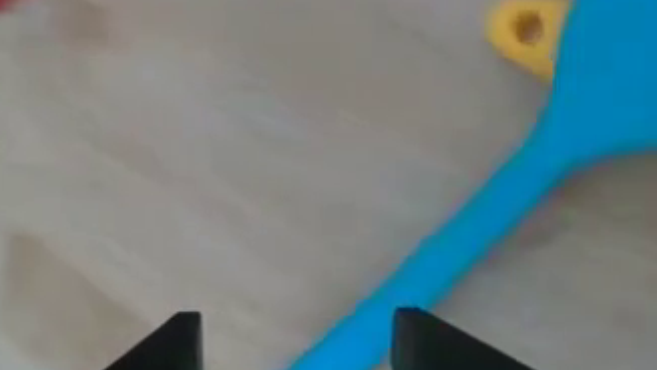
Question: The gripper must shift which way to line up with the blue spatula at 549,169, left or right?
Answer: Right.

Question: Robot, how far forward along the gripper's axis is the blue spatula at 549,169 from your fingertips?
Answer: Approximately 29 mm.

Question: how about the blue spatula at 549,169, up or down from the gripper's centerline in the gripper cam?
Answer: Up.

